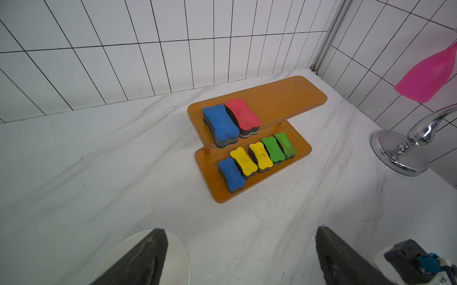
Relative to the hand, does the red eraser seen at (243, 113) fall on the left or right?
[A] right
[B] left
[A]
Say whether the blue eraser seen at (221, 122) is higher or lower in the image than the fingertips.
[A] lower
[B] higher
[B]
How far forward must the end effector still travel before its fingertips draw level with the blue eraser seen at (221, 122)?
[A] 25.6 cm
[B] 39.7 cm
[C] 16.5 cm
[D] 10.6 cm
[C]
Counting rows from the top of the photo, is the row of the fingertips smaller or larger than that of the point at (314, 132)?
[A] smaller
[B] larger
[B]
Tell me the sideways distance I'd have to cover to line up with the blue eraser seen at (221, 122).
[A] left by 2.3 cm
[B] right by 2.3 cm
[A]
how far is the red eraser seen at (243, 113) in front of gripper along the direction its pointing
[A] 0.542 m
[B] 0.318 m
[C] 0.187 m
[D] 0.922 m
[C]
